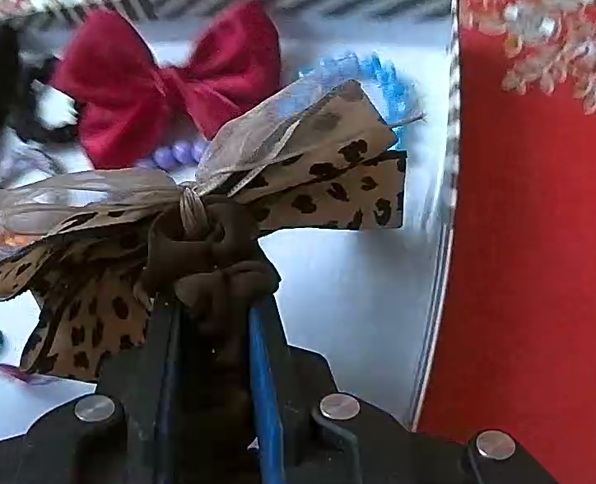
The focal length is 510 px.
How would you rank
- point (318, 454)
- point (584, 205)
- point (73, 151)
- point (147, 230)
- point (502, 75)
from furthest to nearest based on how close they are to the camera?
point (73, 151) → point (502, 75) → point (584, 205) → point (147, 230) → point (318, 454)

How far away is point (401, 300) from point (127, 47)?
0.162 m

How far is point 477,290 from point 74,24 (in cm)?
24.4

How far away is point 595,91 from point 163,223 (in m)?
0.187

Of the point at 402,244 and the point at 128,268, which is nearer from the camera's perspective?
the point at 128,268

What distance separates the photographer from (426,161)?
190 millimetres

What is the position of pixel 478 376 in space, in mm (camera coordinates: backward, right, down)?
(-160, 62, 46)

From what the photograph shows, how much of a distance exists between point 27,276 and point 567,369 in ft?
0.566

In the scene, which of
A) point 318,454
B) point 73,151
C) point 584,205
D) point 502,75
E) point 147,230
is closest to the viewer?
point 318,454

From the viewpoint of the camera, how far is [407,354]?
0.546ft

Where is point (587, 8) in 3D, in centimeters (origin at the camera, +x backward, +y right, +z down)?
(-20.4, 15.0, -10.7)

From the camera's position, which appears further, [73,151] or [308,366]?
[73,151]

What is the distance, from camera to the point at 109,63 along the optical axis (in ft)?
0.695

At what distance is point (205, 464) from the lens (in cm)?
10.2

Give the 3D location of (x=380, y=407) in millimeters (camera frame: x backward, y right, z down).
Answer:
(-162, 29, 55)

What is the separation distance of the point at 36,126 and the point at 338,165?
0.610ft

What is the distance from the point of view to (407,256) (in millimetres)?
179

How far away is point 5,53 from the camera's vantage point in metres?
0.255

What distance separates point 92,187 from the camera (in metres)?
0.128

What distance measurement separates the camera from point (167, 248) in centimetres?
11.7

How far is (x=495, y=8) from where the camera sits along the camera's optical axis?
8.48 inches

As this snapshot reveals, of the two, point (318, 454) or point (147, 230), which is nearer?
point (318, 454)

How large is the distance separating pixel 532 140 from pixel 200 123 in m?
0.138
